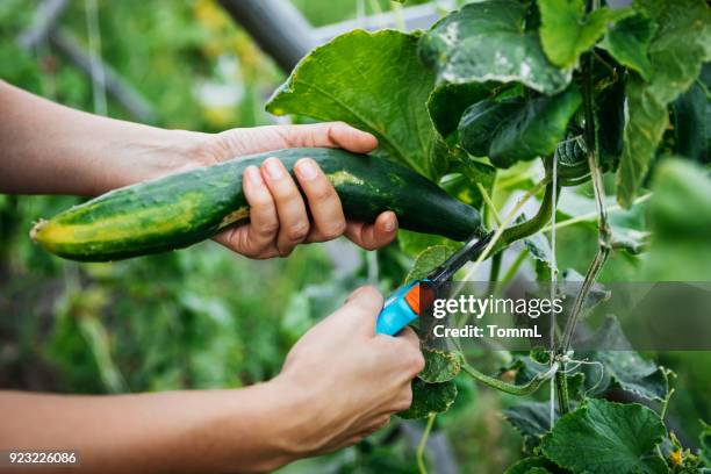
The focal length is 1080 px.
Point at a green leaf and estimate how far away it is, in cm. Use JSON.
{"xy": [371, 95], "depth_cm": 85.9}
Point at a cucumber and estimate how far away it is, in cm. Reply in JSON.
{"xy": [225, 205], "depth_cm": 80.9}
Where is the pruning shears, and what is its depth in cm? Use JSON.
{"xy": [424, 289], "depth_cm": 80.6}
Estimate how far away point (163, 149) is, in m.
0.952
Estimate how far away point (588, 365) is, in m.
0.941
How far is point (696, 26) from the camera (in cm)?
69.5
